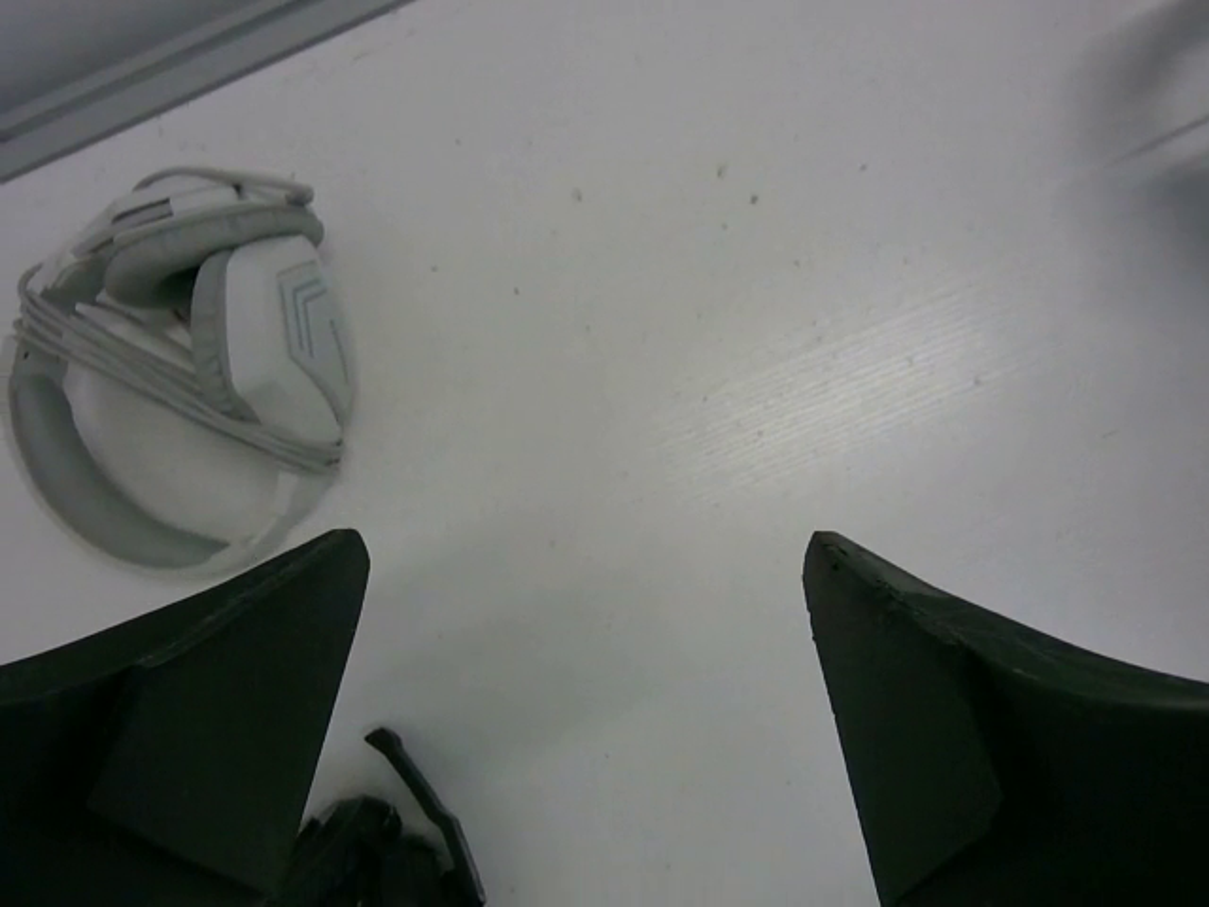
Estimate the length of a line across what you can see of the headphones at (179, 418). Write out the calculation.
Actual size ≈ 21.2 cm
Edges: (179, 169), (179, 571)
Size in the image = 571 - 169 = 402 px
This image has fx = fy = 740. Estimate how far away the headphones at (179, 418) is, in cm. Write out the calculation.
Depth = focal length × actual size / size in the image = 740 × 21.2 / 402 = 39.0 cm
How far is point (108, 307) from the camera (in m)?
0.424
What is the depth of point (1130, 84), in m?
0.442
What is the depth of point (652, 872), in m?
0.428
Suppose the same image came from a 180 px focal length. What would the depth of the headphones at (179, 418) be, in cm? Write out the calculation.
Depth = focal length × actual size / size in the image = 180 × 21.2 / 402 = 9.5 cm
